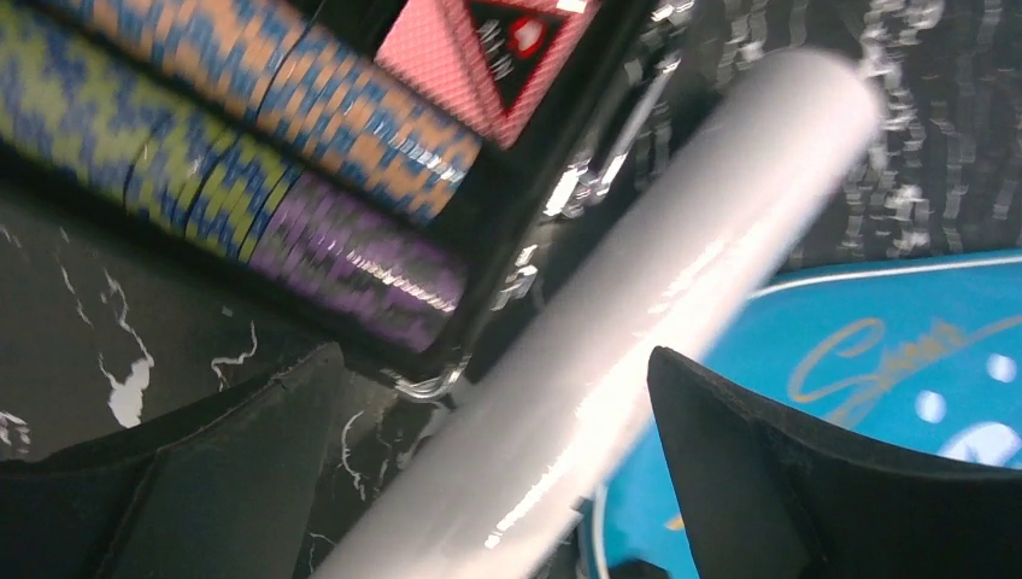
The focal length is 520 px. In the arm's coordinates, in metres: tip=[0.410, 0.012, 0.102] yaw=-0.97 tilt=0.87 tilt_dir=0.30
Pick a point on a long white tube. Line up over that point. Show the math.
Long white tube: at (474, 515)
Spot straight below the gripper: (453, 335)
Error right in the image ≈ 0.006 m
Error up in the image ≈ -0.064 m
Image right, in the arm's axes = (cos(yaw), sin(yaw)) = (cos(-0.97), sin(-0.97)) = (0.565, -0.825)
Image up, in the arm's axes = (-sin(yaw), cos(yaw)) = (0.825, 0.565)
Move = error right · image right + error up · image up = 0.006 · (0.565, -0.825) + (-0.064) · (0.825, 0.565) = (-0.049, -0.041) m
Goal = tip + move = (0.410, 0.012) + (-0.049, -0.041) = (0.361, -0.029) m
Distance to move = √((-0.049)² + (-0.041)²) = 0.064 m
Lined up before the move (within 0.02 m)? 0.064 ≥ 0.02, so no
